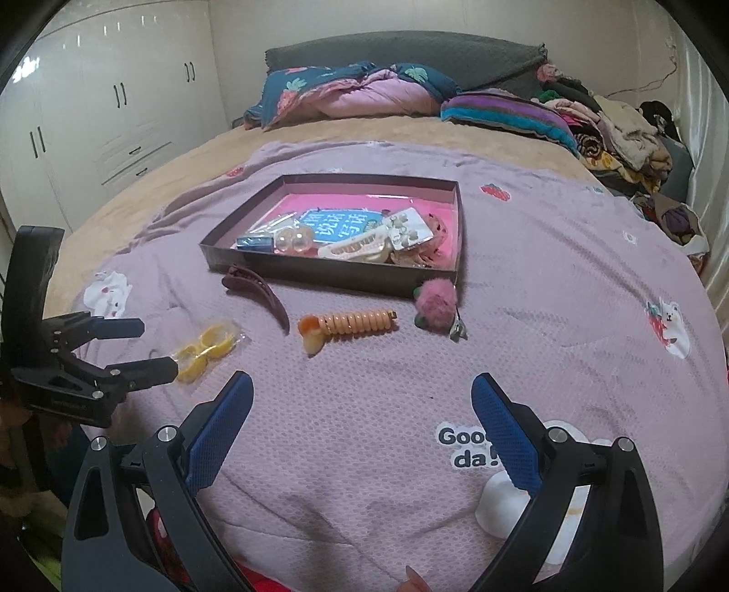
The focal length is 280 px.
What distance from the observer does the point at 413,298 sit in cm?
26.0

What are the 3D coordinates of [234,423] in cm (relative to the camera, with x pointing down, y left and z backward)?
(4.7, 4.8, -9.0)

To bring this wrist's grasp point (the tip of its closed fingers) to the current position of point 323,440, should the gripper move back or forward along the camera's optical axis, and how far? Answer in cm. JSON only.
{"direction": "forward", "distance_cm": 4.3}

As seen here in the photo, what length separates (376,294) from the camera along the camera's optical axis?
0.877 feet

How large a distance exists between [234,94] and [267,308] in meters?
2.96

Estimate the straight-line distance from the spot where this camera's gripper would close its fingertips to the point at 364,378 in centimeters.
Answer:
8.0

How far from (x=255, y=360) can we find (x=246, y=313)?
60 mm

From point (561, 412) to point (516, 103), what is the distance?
1.24 metres

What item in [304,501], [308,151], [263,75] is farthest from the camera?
[263,75]

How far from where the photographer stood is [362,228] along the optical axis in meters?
0.35

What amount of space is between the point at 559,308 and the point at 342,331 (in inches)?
8.45

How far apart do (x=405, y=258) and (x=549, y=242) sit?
0.719 feet

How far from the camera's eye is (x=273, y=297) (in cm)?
24.1

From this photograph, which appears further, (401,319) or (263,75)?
(263,75)

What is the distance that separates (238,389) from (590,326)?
0.30 metres

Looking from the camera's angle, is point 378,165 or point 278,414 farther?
point 378,165

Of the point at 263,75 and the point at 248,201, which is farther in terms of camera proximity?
the point at 263,75

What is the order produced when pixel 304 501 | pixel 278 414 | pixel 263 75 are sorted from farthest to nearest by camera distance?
pixel 263 75, pixel 278 414, pixel 304 501

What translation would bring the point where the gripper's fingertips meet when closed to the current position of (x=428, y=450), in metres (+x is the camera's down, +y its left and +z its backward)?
(0.063, -0.043, -0.032)

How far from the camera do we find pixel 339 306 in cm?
25.9

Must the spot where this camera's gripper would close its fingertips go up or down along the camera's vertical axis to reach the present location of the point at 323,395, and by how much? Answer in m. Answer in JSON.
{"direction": "down", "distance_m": 0.035}

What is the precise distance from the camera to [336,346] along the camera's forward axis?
0.23 metres

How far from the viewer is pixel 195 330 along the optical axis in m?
0.25

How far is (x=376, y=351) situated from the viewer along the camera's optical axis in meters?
0.22

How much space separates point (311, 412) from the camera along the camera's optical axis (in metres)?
0.19

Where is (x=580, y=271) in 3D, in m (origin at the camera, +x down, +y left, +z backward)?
(-0.034, -0.268, -0.267)

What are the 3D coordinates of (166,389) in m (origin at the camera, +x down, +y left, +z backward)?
(0.082, 0.178, -0.199)
